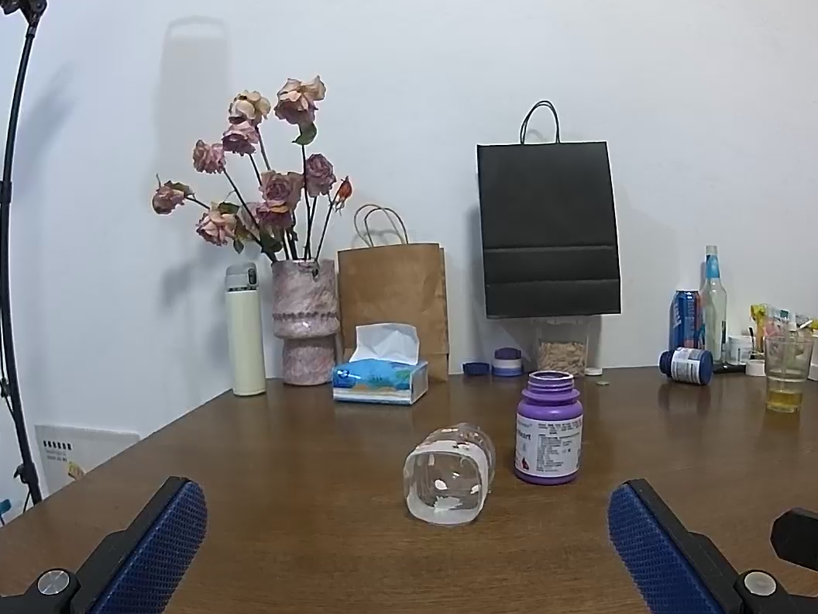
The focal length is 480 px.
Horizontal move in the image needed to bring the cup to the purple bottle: left.
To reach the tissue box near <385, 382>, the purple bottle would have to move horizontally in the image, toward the left.
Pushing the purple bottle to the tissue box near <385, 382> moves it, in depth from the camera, farther
